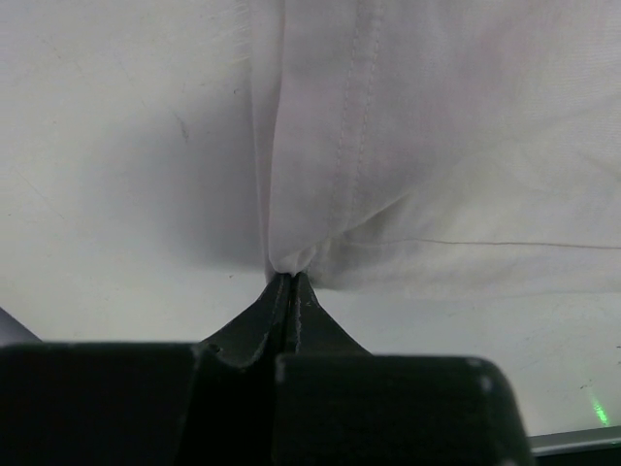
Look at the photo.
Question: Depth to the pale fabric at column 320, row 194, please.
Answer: 12.7 centimetres

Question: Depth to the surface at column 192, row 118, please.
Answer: 11.5 centimetres

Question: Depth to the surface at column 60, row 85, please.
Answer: 10.9 centimetres

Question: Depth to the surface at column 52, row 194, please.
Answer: 13.1 centimetres

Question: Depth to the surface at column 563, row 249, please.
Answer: 14.6 centimetres

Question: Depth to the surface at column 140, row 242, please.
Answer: 14.4 centimetres

